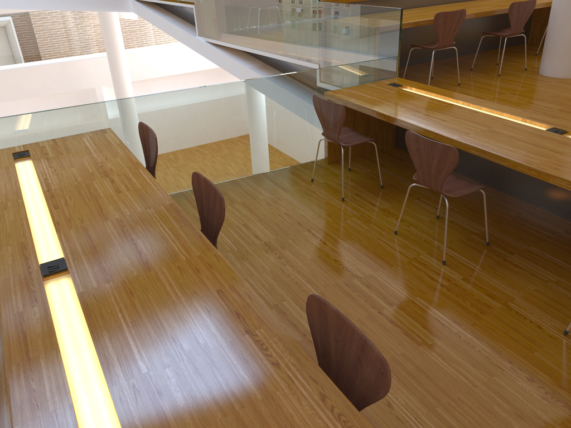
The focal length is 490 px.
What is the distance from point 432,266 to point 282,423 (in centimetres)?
181

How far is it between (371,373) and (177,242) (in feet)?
3.25

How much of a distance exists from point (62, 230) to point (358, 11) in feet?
11.0

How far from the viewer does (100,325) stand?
156 centimetres

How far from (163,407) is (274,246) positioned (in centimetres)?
183

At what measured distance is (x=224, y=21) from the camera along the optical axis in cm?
641

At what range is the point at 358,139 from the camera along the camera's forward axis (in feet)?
11.8

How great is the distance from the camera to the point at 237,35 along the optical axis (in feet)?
20.5

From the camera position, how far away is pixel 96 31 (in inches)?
513

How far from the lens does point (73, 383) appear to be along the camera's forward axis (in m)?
1.38

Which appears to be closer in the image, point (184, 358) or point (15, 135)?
point (184, 358)

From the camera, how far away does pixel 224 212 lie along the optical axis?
2.13 m

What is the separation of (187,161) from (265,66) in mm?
2961

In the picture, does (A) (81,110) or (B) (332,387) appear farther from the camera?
(A) (81,110)

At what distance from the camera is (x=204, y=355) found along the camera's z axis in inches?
55.9

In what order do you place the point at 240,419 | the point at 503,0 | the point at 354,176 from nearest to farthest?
the point at 240,419 → the point at 354,176 → the point at 503,0

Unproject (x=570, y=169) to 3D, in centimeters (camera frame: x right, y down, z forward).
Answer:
(139, -22, 242)

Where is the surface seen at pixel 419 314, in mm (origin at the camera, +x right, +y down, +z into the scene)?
(662, 497, 2440)

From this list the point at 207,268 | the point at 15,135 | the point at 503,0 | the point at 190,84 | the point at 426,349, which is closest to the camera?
the point at 207,268

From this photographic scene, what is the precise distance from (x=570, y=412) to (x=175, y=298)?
5.12 ft

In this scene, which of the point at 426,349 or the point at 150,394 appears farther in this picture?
the point at 426,349

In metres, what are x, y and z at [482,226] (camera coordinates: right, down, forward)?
(1.25, 0.08, 3.15)

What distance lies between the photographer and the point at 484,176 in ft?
12.0
